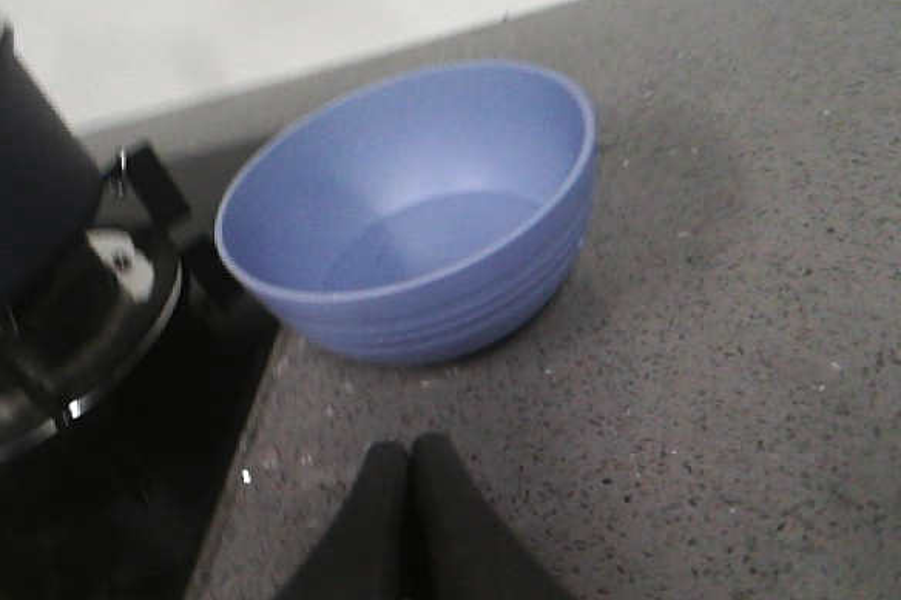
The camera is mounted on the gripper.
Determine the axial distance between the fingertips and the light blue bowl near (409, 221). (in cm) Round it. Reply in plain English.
Around 23 cm forward.

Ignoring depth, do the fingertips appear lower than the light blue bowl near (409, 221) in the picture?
Yep.

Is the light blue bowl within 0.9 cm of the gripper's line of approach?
Nope

